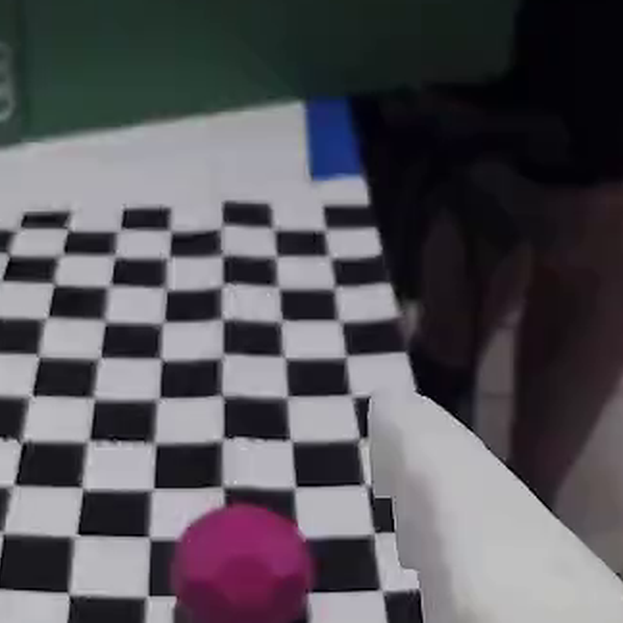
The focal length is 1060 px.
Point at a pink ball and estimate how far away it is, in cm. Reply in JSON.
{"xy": [241, 566], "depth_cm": 22.7}
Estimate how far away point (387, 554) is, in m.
0.268
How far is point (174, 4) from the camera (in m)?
0.457
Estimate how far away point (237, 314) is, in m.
0.361
